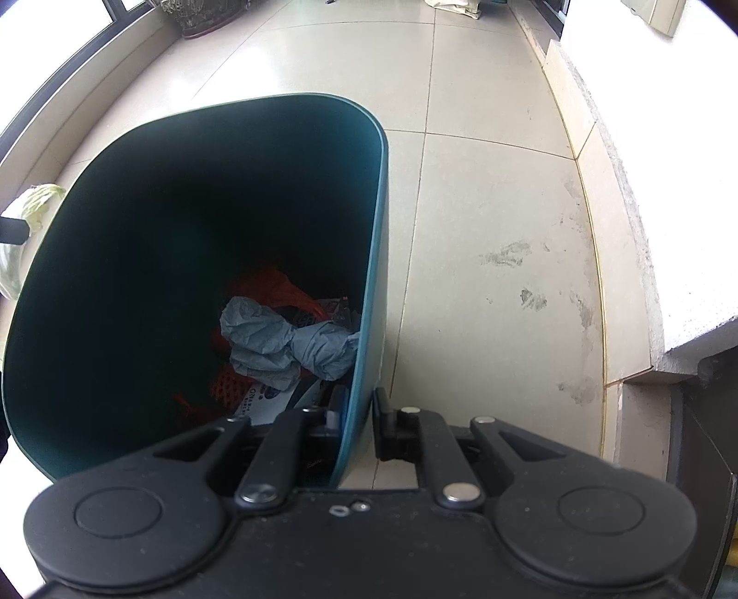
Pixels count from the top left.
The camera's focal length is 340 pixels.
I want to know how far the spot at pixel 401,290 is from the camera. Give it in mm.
435 millimeters.

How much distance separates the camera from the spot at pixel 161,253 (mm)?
235 millimeters.

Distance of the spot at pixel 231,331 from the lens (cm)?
27.3 centimeters.

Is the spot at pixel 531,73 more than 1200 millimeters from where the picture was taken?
No.

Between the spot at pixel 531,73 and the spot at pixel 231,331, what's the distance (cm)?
85.7 centimeters.

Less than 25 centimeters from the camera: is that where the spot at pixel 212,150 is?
Yes.

